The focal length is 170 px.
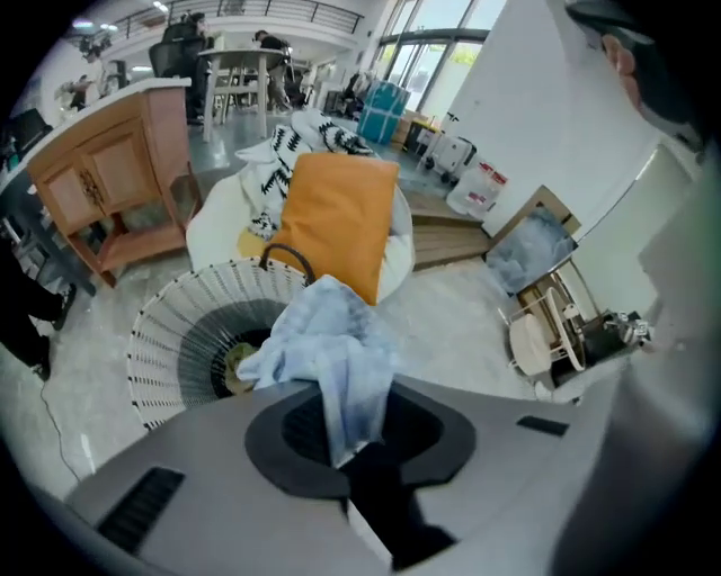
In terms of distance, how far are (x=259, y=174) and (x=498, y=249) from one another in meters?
2.023

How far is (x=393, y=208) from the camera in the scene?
0.589m

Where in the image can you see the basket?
(169, 336)

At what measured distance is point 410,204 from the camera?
1.215 metres

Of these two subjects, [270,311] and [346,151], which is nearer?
[270,311]

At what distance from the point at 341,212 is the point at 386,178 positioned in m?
0.217

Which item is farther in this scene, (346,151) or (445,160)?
(445,160)

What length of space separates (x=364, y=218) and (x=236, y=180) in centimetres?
68.4

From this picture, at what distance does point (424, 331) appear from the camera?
90.3 centimetres

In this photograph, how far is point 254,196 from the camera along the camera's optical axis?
1.977 feet

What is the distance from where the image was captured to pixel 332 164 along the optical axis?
0.522 meters

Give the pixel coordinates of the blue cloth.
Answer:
(328, 349)

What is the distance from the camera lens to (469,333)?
1.000 m

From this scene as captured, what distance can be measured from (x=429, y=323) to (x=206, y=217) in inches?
47.96

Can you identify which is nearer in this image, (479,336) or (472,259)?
(479,336)

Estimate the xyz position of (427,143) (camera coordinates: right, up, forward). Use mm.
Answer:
(1064, 2257, 2073)

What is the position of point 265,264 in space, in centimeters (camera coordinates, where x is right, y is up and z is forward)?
(-18.3, 4.6, 30.8)

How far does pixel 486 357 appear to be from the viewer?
3.095 feet

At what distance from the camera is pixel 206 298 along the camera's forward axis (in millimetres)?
311
